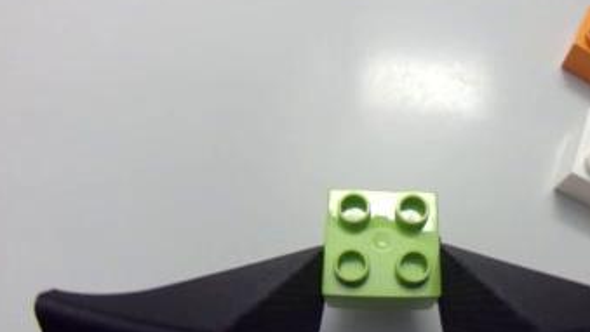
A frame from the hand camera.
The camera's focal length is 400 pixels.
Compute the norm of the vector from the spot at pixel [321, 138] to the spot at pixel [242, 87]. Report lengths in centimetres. 4.7 centimetres
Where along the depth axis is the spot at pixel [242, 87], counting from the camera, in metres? 0.181 metres
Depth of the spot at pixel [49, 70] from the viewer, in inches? 9.0 inches
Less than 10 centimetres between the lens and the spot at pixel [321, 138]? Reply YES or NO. NO
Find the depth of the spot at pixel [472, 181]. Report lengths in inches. 5.6 inches
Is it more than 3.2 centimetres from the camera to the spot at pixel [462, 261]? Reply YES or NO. YES
